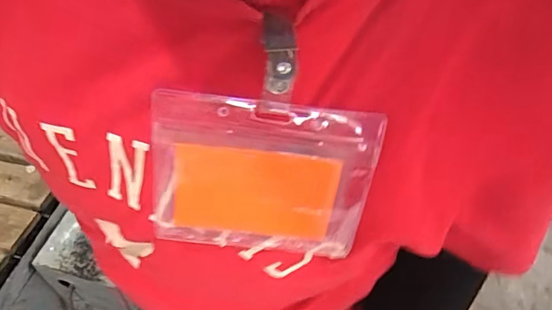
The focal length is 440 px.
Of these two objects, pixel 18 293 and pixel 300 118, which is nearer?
pixel 300 118

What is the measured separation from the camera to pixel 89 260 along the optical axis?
870 mm

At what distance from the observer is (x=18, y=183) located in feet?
3.09

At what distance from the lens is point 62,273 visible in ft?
2.81

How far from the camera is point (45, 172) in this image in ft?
0.86

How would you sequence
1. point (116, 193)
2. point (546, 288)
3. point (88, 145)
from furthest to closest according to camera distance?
1. point (546, 288)
2. point (116, 193)
3. point (88, 145)

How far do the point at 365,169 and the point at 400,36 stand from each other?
6.1 centimetres

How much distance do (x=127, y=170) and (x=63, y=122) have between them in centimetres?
3.9

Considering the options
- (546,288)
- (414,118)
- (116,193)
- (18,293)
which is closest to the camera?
(414,118)

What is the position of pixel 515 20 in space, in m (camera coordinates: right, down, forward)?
(0.093, -0.052, 0.172)

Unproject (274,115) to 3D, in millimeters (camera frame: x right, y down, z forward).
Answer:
(-1, -17, 191)

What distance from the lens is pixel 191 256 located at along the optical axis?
26.2 centimetres

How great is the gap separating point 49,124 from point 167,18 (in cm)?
8.5

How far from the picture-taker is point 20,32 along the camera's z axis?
0.661 feet

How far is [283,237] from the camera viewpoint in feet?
0.76

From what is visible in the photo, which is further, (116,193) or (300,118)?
(116,193)

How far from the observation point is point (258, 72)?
18.3cm

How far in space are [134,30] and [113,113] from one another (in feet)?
0.14

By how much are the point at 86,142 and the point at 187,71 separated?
0.229ft

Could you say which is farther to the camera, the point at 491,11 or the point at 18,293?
the point at 18,293

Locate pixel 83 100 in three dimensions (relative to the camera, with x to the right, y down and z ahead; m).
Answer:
(-0.090, -0.025, 0.206)

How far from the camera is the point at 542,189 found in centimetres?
23.1
